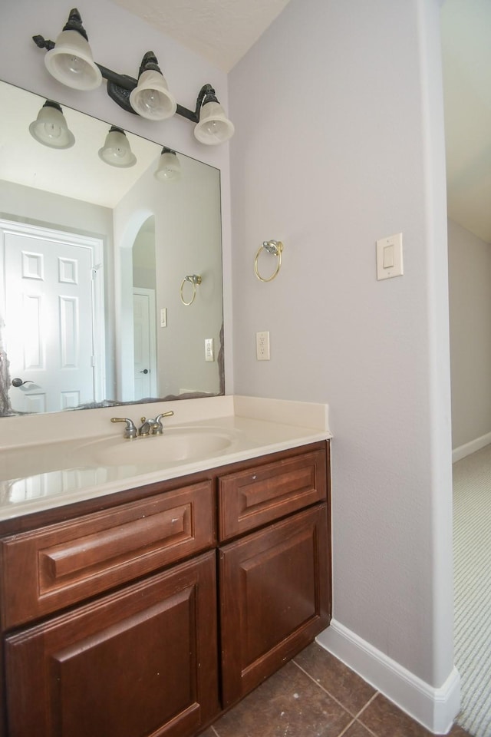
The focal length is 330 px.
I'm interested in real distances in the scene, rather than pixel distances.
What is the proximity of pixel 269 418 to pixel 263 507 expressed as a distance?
0.48 m

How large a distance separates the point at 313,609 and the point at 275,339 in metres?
0.98

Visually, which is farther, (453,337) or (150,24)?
(453,337)

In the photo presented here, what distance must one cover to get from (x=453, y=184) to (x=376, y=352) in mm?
2498

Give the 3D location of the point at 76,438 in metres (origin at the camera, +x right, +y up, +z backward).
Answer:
(-0.60, -0.25, -1.16)

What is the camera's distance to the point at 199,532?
815mm

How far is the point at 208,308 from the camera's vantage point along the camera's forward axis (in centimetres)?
156

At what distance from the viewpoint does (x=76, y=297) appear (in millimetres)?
1200

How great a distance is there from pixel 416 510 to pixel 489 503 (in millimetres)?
1947

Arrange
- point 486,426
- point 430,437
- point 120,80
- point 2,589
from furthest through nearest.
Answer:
1. point 486,426
2. point 120,80
3. point 430,437
4. point 2,589

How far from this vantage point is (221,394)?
1576 millimetres

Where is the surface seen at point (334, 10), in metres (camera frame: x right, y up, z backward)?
(0.31, 1.25, -1.14)

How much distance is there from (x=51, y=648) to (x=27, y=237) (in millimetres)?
1147

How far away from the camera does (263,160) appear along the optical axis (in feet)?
4.67

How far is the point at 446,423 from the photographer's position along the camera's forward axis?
931mm

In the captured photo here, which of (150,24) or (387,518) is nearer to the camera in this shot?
(387,518)

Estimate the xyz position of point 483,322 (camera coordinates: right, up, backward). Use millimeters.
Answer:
(2718, 521, -3729)

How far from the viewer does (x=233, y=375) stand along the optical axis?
1617 millimetres

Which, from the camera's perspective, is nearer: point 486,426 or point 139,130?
point 139,130

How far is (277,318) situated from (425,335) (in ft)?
1.98

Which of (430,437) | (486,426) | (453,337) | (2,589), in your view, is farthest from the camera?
(486,426)

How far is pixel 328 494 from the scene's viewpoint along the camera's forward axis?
1.16 metres

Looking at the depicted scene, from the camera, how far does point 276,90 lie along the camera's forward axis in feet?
4.46
